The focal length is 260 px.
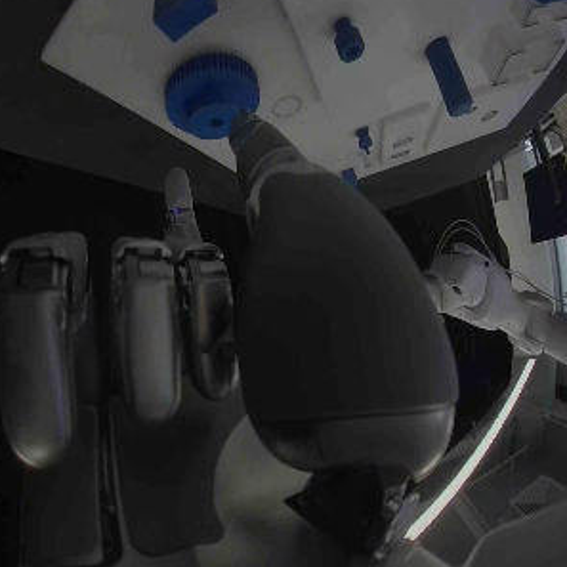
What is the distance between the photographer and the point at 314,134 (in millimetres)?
225

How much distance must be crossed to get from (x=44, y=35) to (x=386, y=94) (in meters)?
0.24

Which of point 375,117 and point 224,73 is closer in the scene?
point 224,73

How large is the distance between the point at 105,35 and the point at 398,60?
6.62 inches

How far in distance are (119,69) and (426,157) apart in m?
0.42

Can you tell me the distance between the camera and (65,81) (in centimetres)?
9.3

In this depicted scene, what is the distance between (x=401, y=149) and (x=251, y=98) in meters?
0.23

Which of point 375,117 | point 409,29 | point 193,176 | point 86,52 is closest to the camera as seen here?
point 86,52

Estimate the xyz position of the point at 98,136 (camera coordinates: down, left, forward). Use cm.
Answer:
(-8.7, 14.4, 15.0)

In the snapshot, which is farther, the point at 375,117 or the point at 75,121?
the point at 375,117

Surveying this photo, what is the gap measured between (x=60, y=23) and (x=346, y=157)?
0.30 m

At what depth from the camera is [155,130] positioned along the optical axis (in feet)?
0.56

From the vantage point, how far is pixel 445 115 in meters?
0.22

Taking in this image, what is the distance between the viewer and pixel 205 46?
10.5cm

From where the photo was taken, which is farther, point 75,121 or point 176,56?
point 75,121

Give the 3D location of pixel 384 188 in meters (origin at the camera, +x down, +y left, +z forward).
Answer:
(-0.148, -0.212, 0.497)

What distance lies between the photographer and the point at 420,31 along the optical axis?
106 millimetres

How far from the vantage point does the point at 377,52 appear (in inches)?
4.69

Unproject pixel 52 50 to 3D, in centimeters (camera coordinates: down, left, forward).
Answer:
(-8.7, 11.2, 6.8)

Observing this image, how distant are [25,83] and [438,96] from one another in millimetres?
331

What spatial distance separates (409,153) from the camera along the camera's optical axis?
1.038 feet

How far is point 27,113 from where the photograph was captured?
0.10 metres

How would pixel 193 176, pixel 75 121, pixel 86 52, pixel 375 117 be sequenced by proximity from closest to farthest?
pixel 86 52 < pixel 75 121 < pixel 375 117 < pixel 193 176
